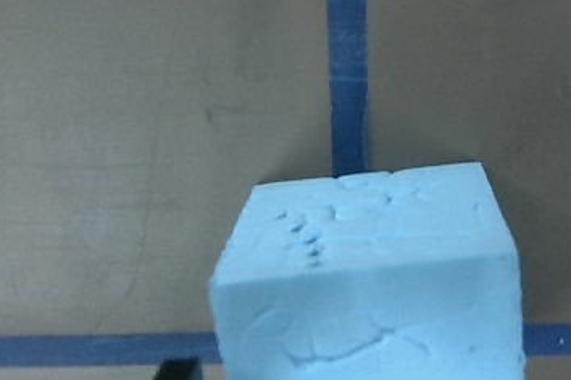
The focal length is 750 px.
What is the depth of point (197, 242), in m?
0.200
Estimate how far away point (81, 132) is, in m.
0.193
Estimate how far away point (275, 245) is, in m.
0.156
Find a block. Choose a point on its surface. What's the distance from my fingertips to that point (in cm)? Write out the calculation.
Where the fingertips would meet: at (426, 371), depth ≈ 16.0 cm
Block: at (365, 290), depth ≈ 14.2 cm
Ahead = object depth - fingertip depth = 14.2 - 16.0 = -1.8 cm
Right of the fingertips ≈ -1.3 cm
Down from the fingertips ≈ -2.2 cm
Straight-line distance = √(ahead² + right² + down²) = √((-1.8)² + (-1.3)² + (-2.2)²) = 3.1 cm
